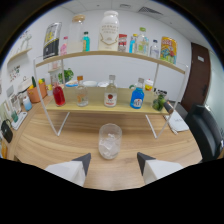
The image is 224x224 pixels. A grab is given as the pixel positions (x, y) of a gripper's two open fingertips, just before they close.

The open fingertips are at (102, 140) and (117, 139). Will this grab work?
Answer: No

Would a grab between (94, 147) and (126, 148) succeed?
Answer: No

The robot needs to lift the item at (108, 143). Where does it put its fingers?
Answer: [[96, 137], [124, 138]]

